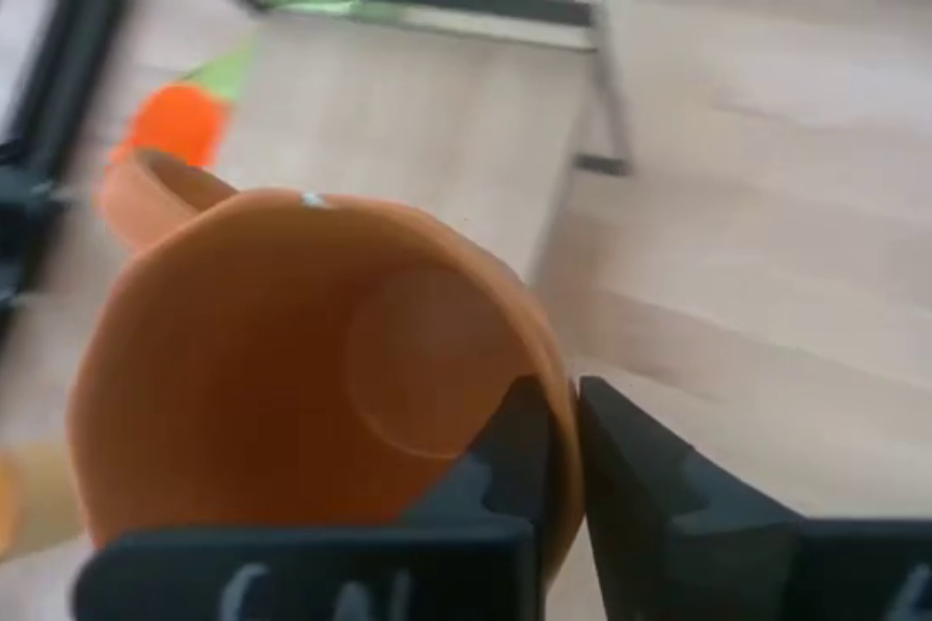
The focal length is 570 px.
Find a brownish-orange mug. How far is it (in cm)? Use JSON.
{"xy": [333, 432], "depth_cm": 15.6}
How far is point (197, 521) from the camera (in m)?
0.118
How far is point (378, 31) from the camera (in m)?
0.289
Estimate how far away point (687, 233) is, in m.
0.375
